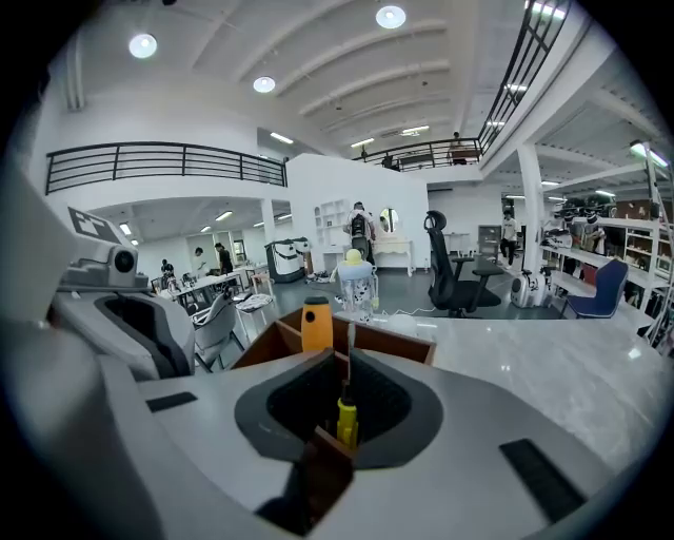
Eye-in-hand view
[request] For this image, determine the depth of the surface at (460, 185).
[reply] 12.6 ft.
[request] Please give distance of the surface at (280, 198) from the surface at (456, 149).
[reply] 18.0 ft.
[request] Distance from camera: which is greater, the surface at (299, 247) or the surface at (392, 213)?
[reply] The surface at (299, 247).
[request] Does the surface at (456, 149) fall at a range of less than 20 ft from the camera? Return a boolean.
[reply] True
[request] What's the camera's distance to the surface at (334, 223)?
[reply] 13.1 ft.
